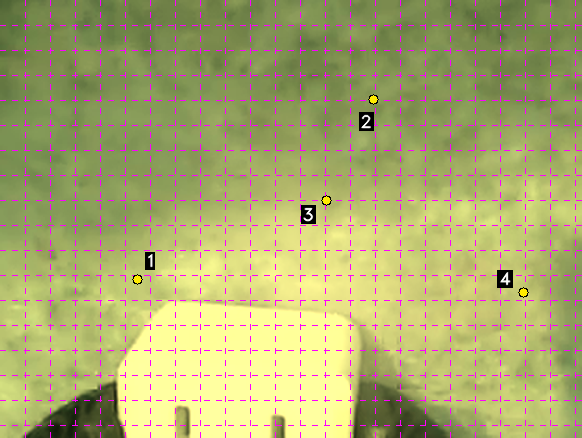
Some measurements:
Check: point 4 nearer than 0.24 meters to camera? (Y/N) Y
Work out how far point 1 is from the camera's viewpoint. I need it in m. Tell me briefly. The camera depth at point 1 is 0.120 meters.
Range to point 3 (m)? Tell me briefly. The z-distance from the camera to point 3 is 0.115 meters.
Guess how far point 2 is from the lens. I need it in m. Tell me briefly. Point 2 appears at a camera distance of 0.111 meters.
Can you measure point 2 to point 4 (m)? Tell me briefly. The distance separating point 2 and point 4 is roughly 0.034 meters.
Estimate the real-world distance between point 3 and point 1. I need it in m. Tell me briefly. As the crow flies, point 3 to point 1 is 0.029 meters.
